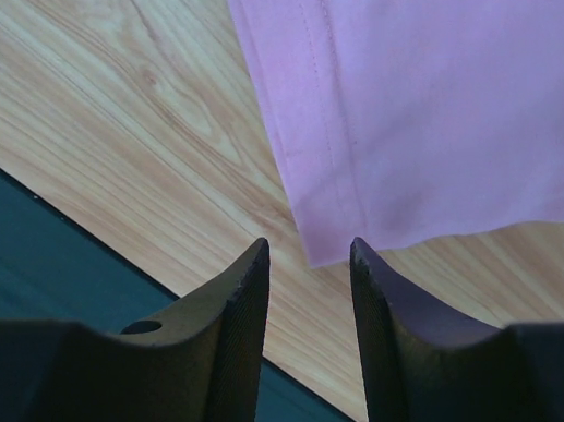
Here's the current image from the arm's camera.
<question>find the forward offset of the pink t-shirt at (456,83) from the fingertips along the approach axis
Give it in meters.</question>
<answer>roughly 0.031 meters</answer>
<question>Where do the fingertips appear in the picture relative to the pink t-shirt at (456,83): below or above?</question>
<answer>below</answer>
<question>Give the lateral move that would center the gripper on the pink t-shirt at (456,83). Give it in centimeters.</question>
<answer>right by 4.6 centimeters</answer>
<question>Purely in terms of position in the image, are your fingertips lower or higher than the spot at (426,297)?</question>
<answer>higher</answer>
